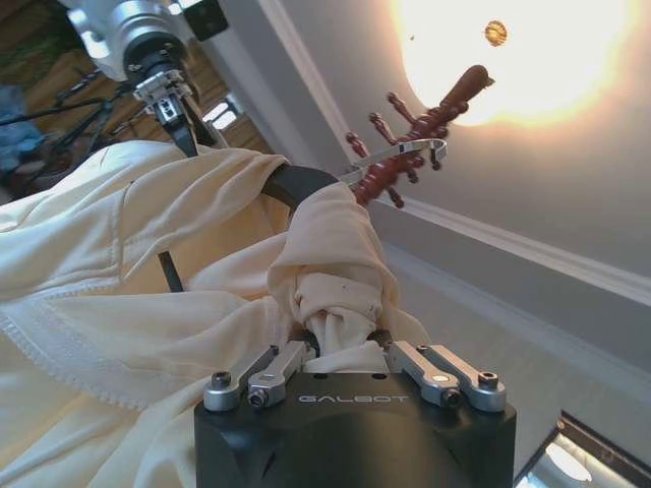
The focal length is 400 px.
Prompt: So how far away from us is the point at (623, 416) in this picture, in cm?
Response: That's 293.7 cm.

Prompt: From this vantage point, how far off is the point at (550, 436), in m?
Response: It's 3.034 m away.

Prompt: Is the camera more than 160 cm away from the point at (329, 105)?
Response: Yes

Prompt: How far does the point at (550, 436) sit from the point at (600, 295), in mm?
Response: Estimated: 1186 mm.

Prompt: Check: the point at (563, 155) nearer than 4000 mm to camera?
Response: Yes

